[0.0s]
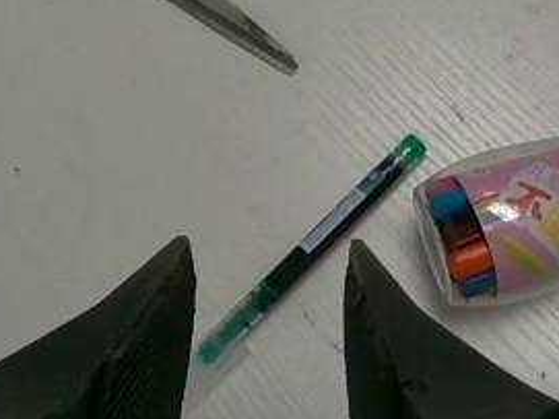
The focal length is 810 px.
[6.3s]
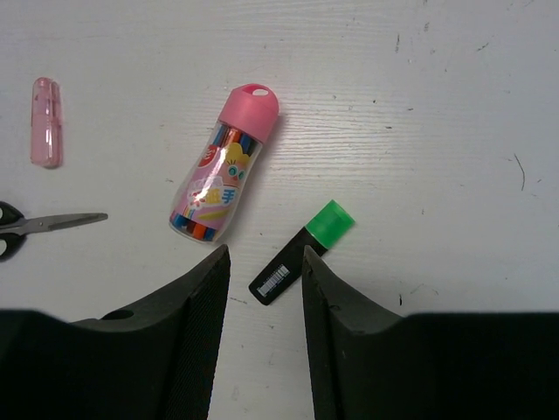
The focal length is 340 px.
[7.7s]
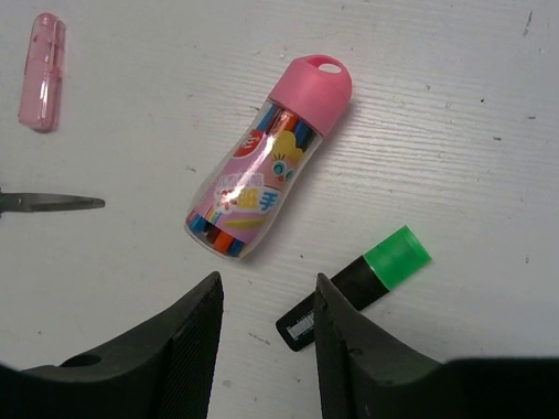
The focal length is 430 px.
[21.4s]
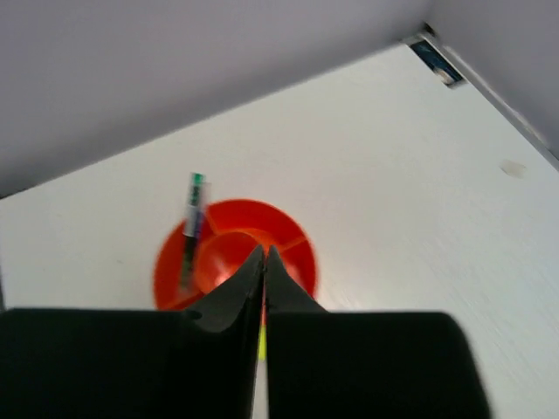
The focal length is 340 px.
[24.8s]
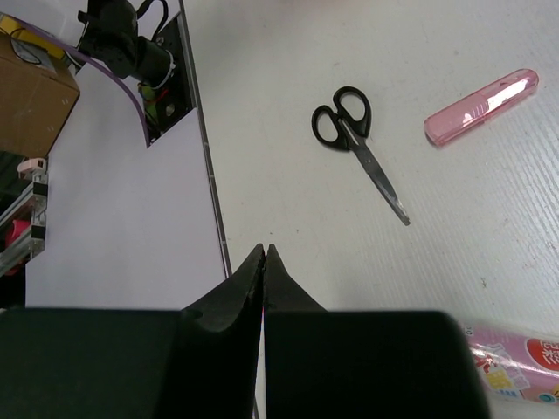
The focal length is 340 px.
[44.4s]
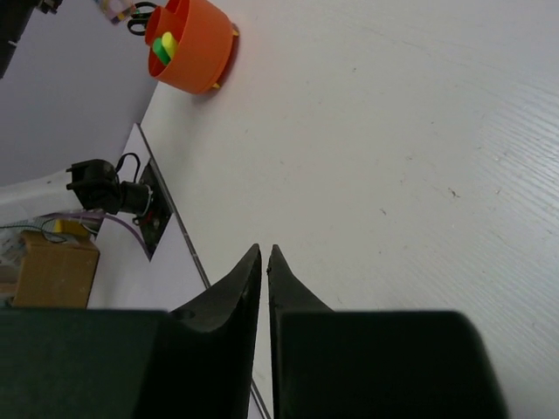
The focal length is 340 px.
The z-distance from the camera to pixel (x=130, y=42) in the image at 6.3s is 32.1 cm.
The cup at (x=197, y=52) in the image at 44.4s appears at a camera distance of 52.0 cm.
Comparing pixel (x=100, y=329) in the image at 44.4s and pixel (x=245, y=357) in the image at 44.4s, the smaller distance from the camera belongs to pixel (x=100, y=329) in the image at 44.4s.
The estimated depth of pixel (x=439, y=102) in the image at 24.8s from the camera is 30.4 cm.
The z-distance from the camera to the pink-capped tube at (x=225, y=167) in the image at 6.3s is 26.5 cm.
